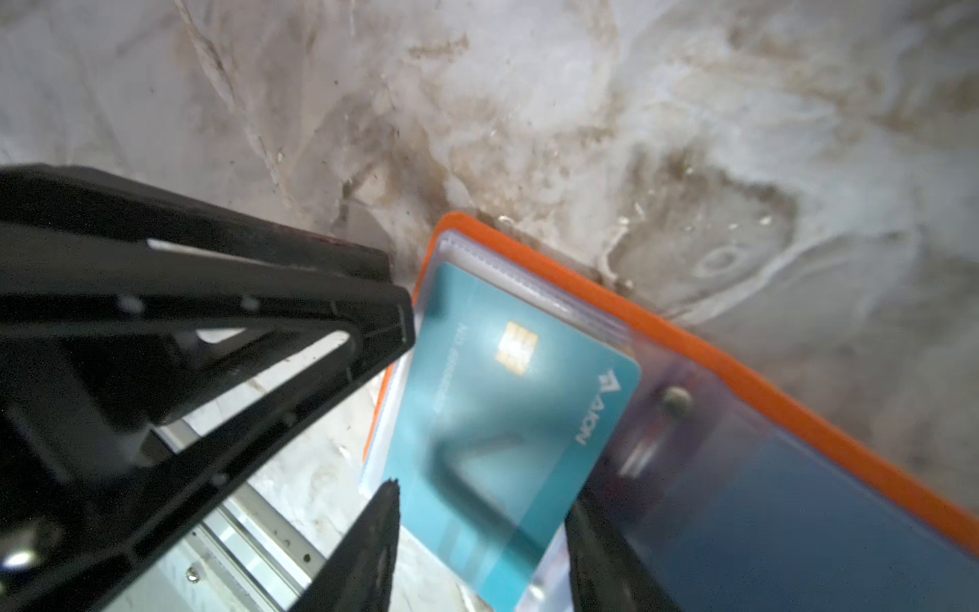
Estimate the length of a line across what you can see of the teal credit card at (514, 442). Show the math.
Actual size ~ 5.6 cm
Edge pixels: (398, 378), (585, 481)
Size in the image = sqrt((585 - 398)**2 + (481 - 378)**2) = 213 px
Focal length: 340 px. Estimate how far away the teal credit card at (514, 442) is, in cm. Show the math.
Depth = focal length * actual size / size in the image = 340 * 5.6 / 213 = 8.9 cm
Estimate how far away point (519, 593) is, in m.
0.095
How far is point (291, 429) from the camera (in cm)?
7.4
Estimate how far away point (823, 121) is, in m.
0.063
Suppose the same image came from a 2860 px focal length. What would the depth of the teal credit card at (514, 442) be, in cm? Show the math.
Depth = focal length * actual size / size in the image = 2860 * 5.6 / 213 = 75.2 cm
